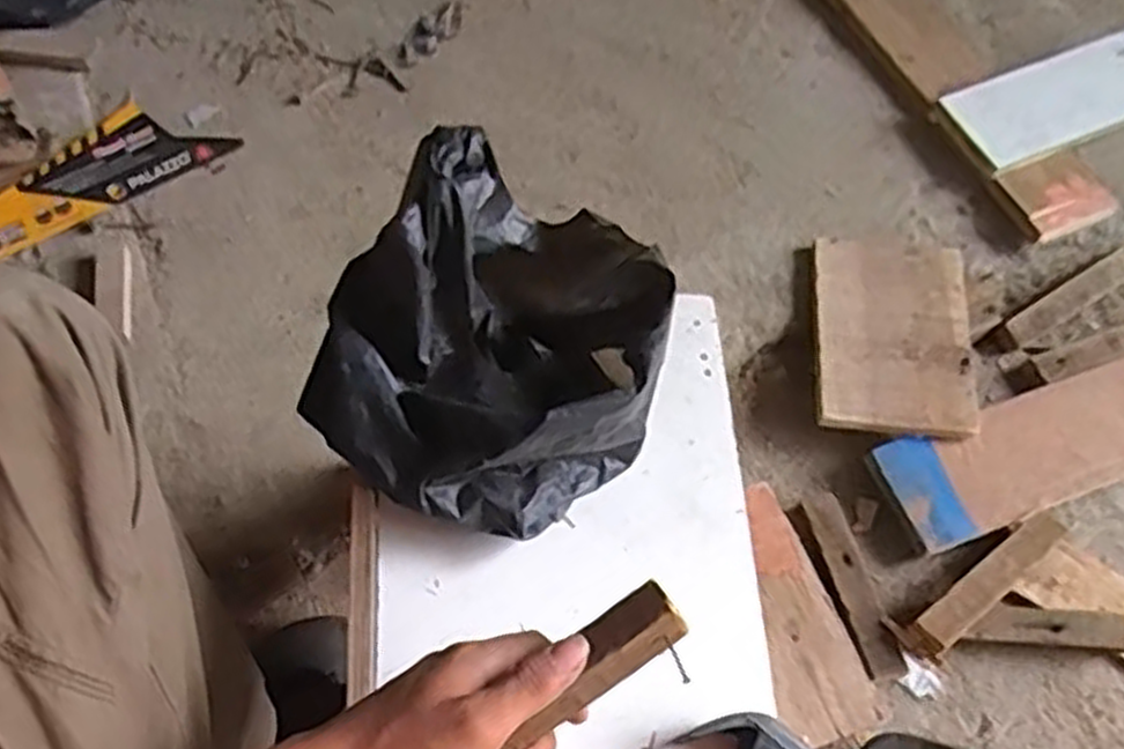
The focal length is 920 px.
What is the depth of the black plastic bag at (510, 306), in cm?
52.9
